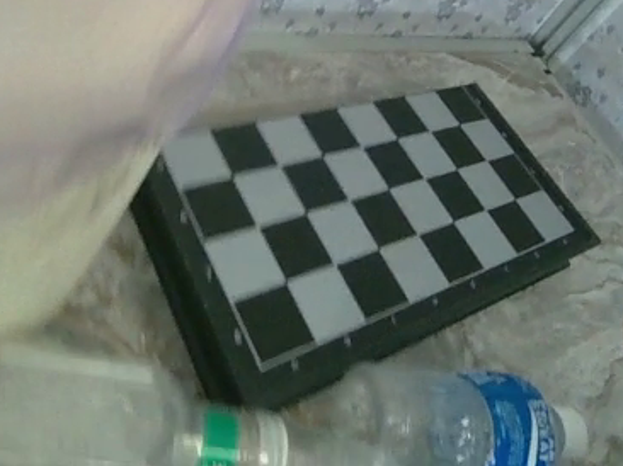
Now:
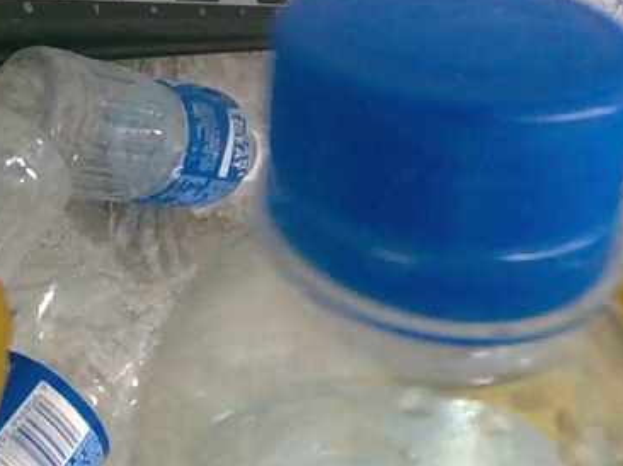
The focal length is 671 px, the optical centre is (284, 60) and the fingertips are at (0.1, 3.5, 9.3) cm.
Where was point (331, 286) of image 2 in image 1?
out of view
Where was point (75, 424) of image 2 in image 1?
out of view
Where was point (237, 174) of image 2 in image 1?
[545, 465]
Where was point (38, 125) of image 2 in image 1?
[377, 447]
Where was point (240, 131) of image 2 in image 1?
[544, 424]
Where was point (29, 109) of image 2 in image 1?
[368, 432]
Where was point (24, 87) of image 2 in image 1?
[360, 412]
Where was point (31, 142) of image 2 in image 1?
[376, 461]
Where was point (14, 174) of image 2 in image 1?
out of view
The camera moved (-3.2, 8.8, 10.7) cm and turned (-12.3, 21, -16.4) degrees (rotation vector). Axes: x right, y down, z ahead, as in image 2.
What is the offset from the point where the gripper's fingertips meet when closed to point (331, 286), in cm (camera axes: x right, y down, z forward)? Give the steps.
Match in image 1: out of view, so can't triangulate
Depth by eye ≈ 9.7 cm
Right of the camera = (x − centre x) × depth / focal length = (331 − 284) × 9.7 / 671 = 0.7 cm
Down from the camera = (y − centre y) × depth / focal length = (286 − 60) × 9.7 / 671 = 3.3 cm
From the fingertips = (right, down, depth) − fingertips = (0.7, 3.3, 9.7) − (0.1, 3.5, 9.3) = (0.6, -0.2, 0.4) cm
Between the fingers? yes
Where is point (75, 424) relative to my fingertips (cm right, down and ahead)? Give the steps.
Match in image 1: out of view, so can't triangulate
Depth by eye ≈ 22.4 cm
Right of the camera ≈ -7.0 cm
Down from the camera ≈ 12.3 cm
From the fingertips = (right, down, depth) − fingertips = (-7.0, 12.3, 22.4) − (0.1, 3.5, 9.3) = (-7.1, 8.8, 13.1) cm
Between the fingers? no
